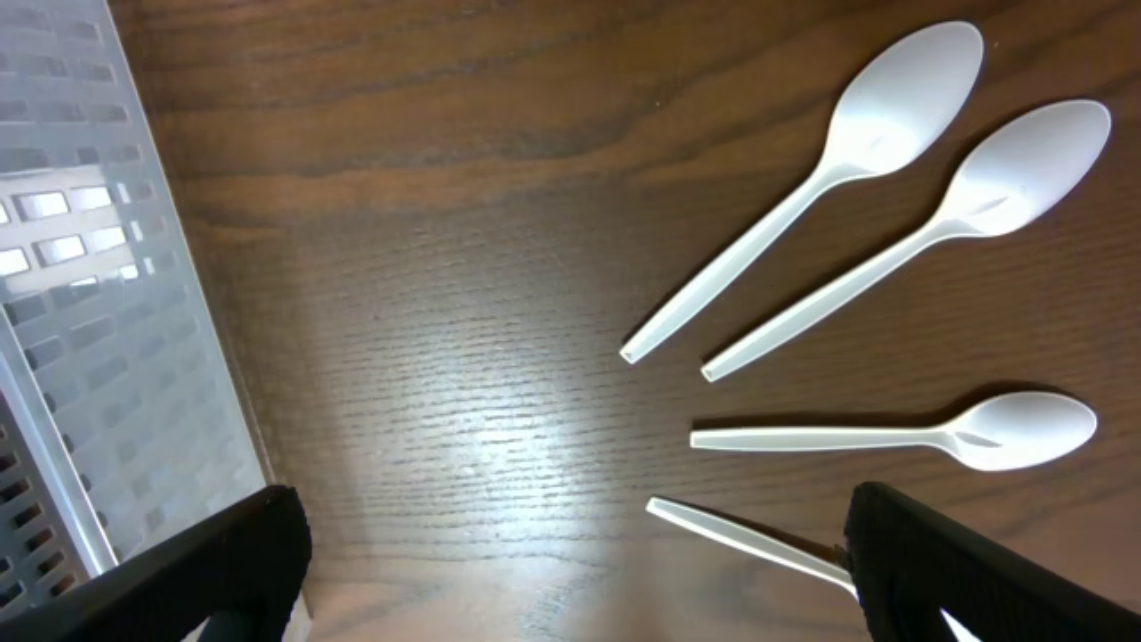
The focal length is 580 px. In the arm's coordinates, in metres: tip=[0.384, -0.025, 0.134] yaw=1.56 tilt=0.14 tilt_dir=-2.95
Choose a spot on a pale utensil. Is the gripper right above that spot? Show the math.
Pale utensil: at (1027, 427)
Where the gripper would land: (577, 302)
Offset right in the picture ~ 0.187 m
Offset up in the picture ~ -0.050 m
Picture right, in the arm's axes = (cos(yaw), sin(yaw)) = (cos(1.56), sin(1.56)) = (0.011, 1.000)
Picture up, in the arm's axes = (-sin(yaw), cos(yaw)) = (-1.000, 0.011)
Move = offset right * picture right + offset up * picture up = 0.187 * (0.011, 1.000) + (-0.050) * (-1.000, 0.011) = (0.052, 0.186) m
Goal = tip + move = (0.384, -0.025) + (0.052, 0.186) = (0.436, 0.161) m
Length of the move = sqrt(0.052**2 + 0.186**2) = 0.193 m
Lined up (within 0.02 m)? 0.193 >= 0.02, so no
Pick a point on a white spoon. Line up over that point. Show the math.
White spoon: at (901, 100)
Where the gripper would land: (577, 302)
Offset right in the picture ~ 0.111 m
Offset up in the picture ~ 0.076 m
Picture right, in the arm's axes = (cos(yaw), sin(yaw)) = (cos(1.56), sin(1.56)) = (0.011, 1.000)
Picture up, in the arm's axes = (-sin(yaw), cos(yaw)) = (-1.000, 0.011)
Move = offset right * picture right + offset up * picture up = 0.111 * (0.011, 1.000) + 0.076 * (-1.000, 0.011) = (-0.075, 0.112) m
Goal = tip + move = (0.384, -0.025) + (-0.075, 0.112) = (0.309, 0.087) m
Length of the move = sqrt((-0.075)**2 + 0.112**2) = 0.135 m
Lined up to begin with (within 0.02 m)? 0.135 >= 0.02, so no
